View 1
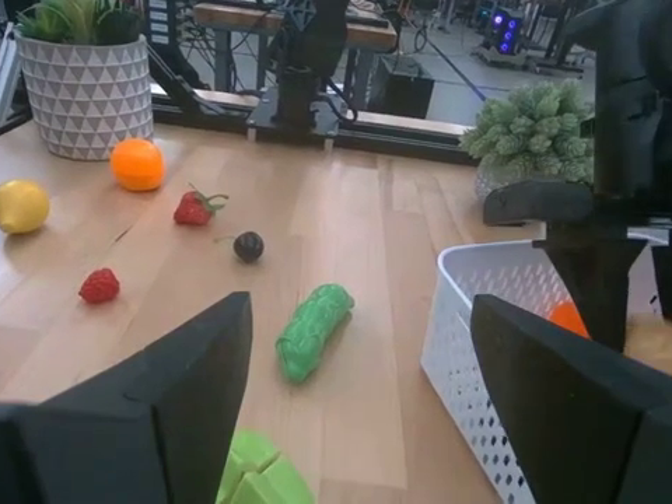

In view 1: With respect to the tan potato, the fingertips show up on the left side of the frame.
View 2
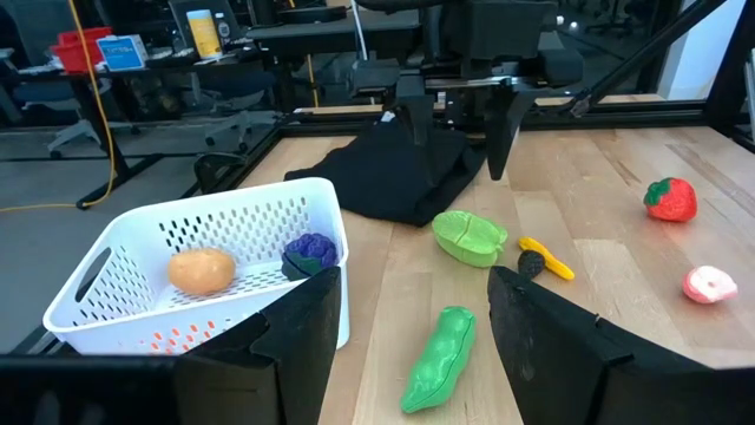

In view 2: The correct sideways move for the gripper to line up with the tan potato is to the left.
